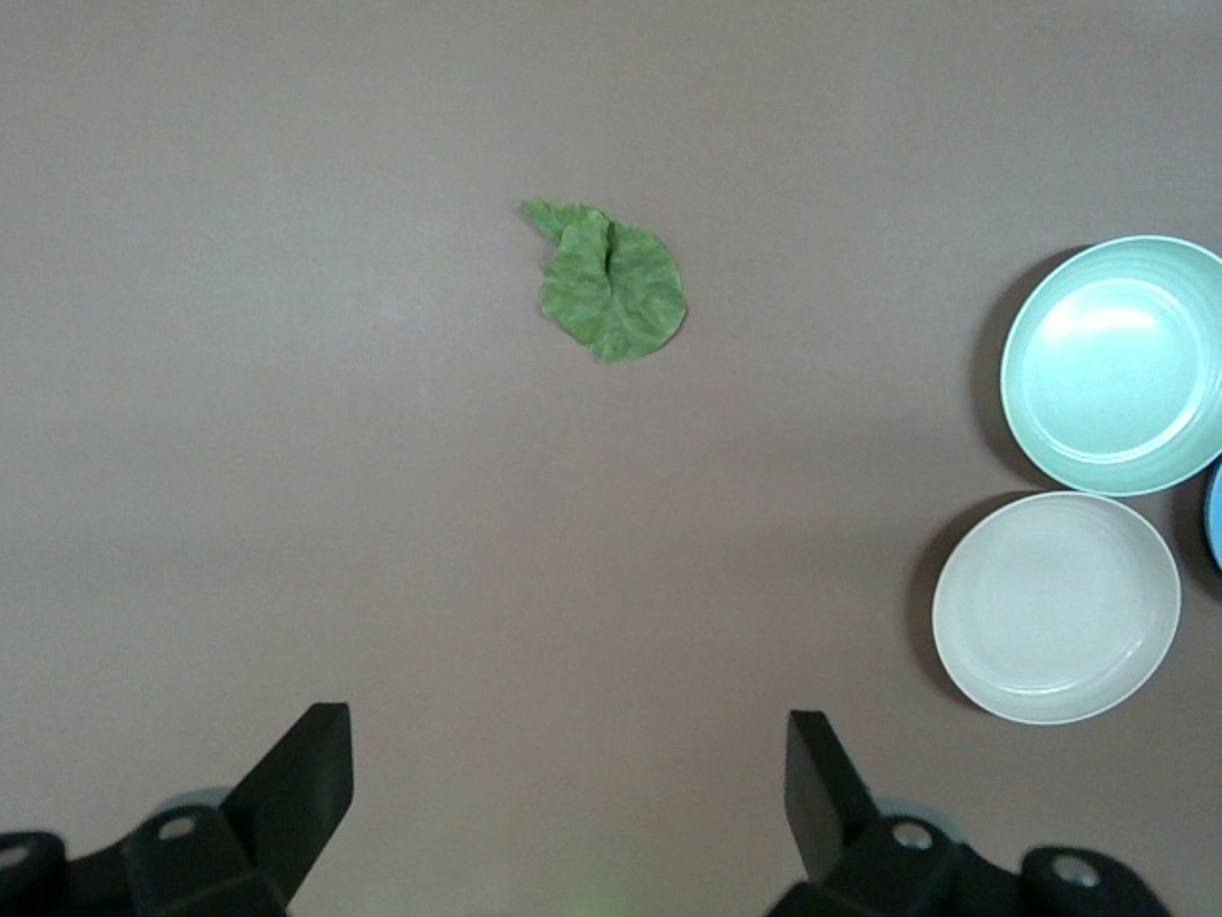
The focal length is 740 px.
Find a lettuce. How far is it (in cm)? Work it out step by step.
Location: (613, 287)
Edge pixels: (594, 206), (624, 360)
Apparent size = sqrt((624 - 594)^2 + (360 - 206)^2) = 157 px
Actual size ≈ 12.0 cm
Distance = focal length * actual size / apparent size = 740 * 12.0 / 157 = 56.6 cm
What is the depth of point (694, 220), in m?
0.578
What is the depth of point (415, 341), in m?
0.600
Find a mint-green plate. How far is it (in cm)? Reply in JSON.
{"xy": [1117, 363], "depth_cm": 57.9}
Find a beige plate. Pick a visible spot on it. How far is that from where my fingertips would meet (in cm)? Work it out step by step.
Where the fingertips would meet: at (570, 746), depth ≈ 16.4 cm
Beige plate: at (1056, 604), depth ≈ 61.3 cm
Forward = object depth - fingertip depth = 61.3 - 16.4 = 44.9 cm
Right of the fingertips ≈ 37.7 cm
Down from the fingertips ≈ 5.3 cm
Total distance = sqrt(forward^2 + right^2 + down^2) = sqrt(44.9^2 + 37.7^2 + 5.3^2) = 58.9 cm
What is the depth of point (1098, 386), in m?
0.582
